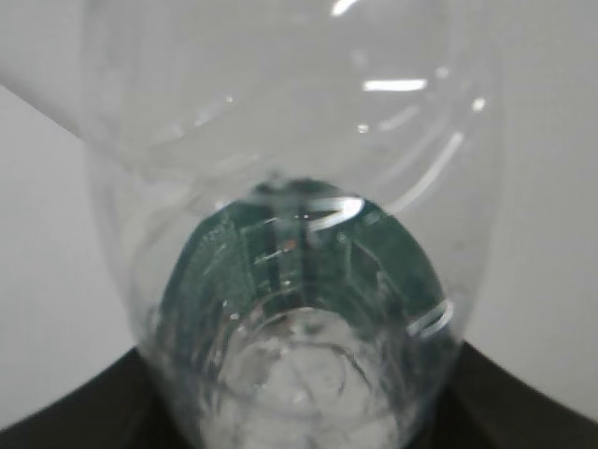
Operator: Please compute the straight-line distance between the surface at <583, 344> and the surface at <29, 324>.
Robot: 0.528 metres
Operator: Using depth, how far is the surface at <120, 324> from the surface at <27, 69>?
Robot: 0.284 metres
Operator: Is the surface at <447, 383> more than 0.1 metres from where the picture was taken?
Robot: no
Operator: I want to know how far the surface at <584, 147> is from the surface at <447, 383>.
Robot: 0.424 metres
